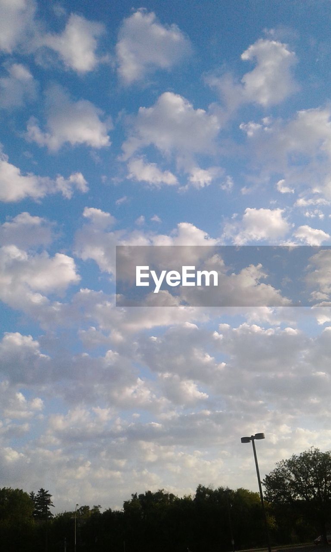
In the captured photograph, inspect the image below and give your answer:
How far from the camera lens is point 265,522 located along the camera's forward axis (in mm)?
28781

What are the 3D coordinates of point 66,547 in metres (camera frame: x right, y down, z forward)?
(-17.82, 48.88, 74.69)

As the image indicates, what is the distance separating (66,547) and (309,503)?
43.8 meters

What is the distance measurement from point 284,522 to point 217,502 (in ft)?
41.5

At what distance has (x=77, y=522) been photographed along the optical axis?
79625mm

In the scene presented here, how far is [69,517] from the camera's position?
79688 millimetres

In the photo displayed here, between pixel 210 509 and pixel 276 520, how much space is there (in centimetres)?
1059

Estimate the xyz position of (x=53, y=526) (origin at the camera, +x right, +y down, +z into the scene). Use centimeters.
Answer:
(-2111, 4712, 7794)

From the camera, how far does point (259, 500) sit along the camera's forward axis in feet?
237

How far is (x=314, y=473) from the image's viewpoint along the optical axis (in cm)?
6100

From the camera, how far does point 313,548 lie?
54.2 metres

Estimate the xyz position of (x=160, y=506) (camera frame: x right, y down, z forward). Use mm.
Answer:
(-877, 40851, 73375)

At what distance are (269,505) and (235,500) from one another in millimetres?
8837

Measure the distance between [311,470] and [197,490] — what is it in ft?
80.2

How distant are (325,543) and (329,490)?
21.9 feet

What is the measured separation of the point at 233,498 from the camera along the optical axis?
2798 inches

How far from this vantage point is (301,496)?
2360 inches

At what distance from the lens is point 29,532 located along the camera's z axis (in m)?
77.6
